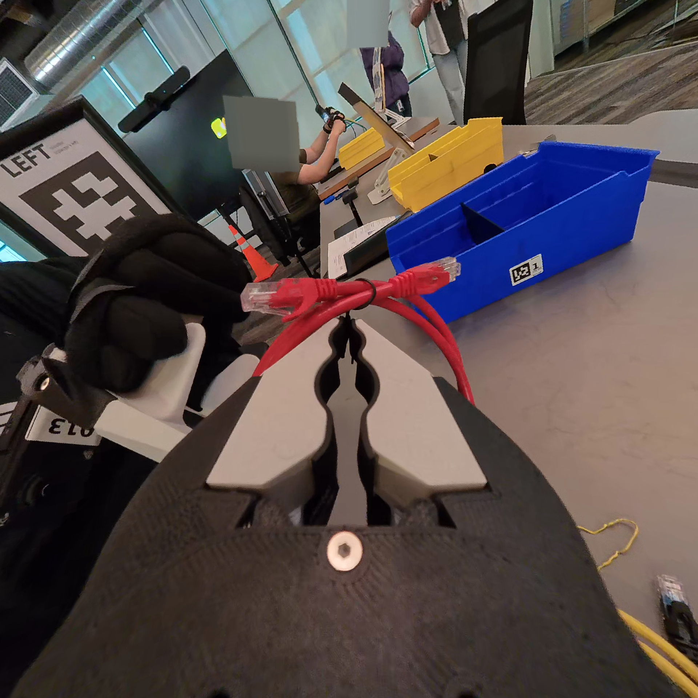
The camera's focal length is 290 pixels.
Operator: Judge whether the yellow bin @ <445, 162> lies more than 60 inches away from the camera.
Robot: no
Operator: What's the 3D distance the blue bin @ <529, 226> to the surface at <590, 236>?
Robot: I get 3.6 inches.
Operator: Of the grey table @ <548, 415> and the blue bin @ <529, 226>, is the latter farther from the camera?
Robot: yes
